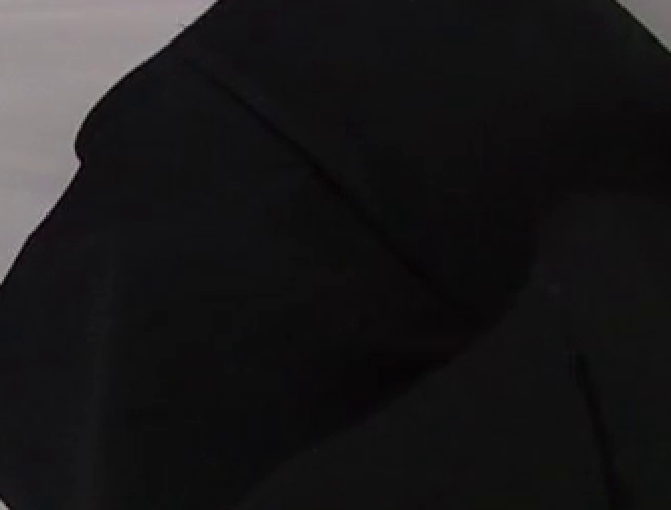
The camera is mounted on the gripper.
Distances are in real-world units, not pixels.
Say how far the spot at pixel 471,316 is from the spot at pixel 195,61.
167 millimeters.
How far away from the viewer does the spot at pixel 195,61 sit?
357 millimeters.
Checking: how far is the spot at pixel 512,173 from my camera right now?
276 millimeters.
